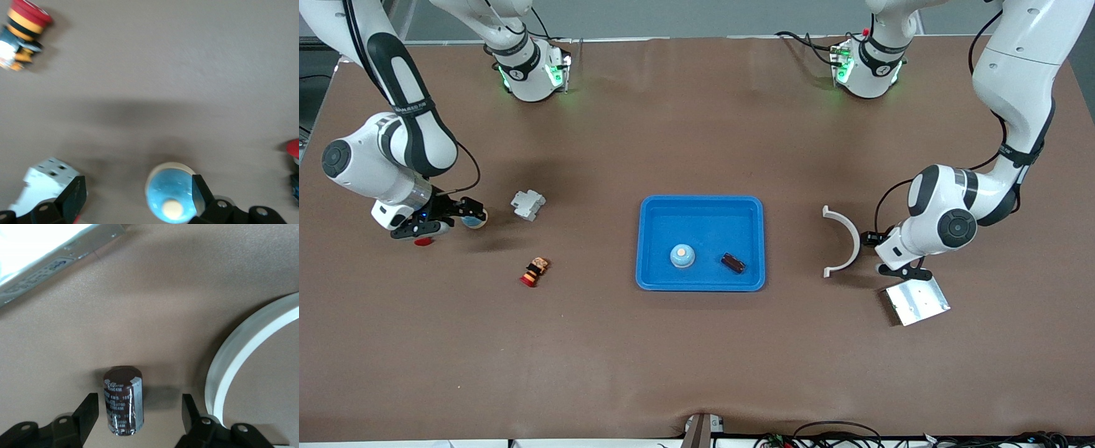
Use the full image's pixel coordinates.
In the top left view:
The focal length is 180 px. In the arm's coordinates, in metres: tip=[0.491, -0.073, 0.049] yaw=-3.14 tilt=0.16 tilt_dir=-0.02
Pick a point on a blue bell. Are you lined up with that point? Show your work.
Blue bell: pixel (170, 196)
Going straight down, the gripper lands at: (148, 156)
Offset right in the picture: about 0.029 m
Offset up in the picture: about -0.027 m
Picture right, in the arm's axes = (cos(yaw), sin(yaw)) = (cos(-3.14), sin(-3.14)) = (-1.000, -0.002)
Picture up, in the arm's axes = (-sin(yaw), cos(yaw)) = (0.002, -1.000)
Move = offset right * picture right + offset up * picture up = 0.029 * (-1.000, -0.002) + (-0.027) * (0.002, -1.000) = (-0.029, 0.027) m
Target = tip + move = (0.491, -0.073) + (-0.029, 0.027) = (0.462, -0.046) m
Distance to move = sqrt((-0.029)^2 + 0.027^2) = 0.040 m
Lined up (within 0.02 m)? 0.040 >= 0.02, so no
